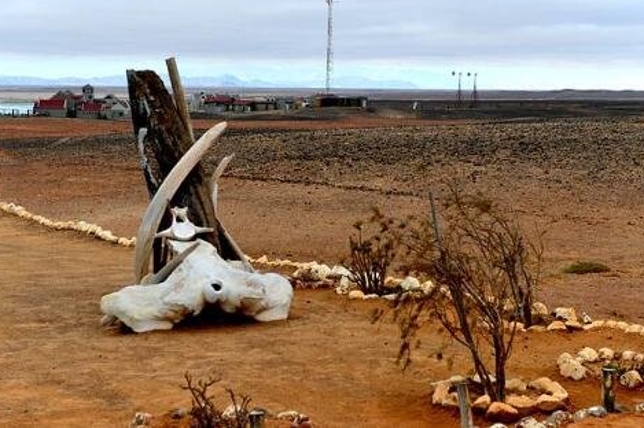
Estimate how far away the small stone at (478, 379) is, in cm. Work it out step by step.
Edge pixels: (469, 377), (495, 378)
Physical span ≈ 20.5 cm
Span in the image = √((495 - 469)² + (378 - 377)²) = 26 px
Focal length ≈ 1000 px
Distance from the camera = focal length · physical span / span in the image = 1000 · 20.5 / 26 = 788.5 cm
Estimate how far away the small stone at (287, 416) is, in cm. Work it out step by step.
Edge pixels: (276, 415), (299, 415)
Physical span ≈ 16.1 cm
Span in the image = 299 - 276 = 23 px
Distance from the camera = focal length · physical span / span in the image = 1000 · 16.1 / 23 = 700.0 cm
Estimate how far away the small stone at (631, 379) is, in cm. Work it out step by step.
Edge pixels: (619, 379), (642, 379)
Physical span ≈ 18.6 cm
Span in the image = 642 - 619 = 23 px
Distance from the camera = focal length · physical span / span in the image = 1000 · 18.6 / 23 = 808.7 cm
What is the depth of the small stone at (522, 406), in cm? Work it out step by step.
Edge pixels: (505, 399), (534, 408)
Physical span ≈ 22.2 cm
Span in the image = √((534 - 505)² + (408 - 399)²) = 30 px
Distance from the camera = focal length · physical span / span in the image = 1000 · 22.2 / 30 = 740.0 cm
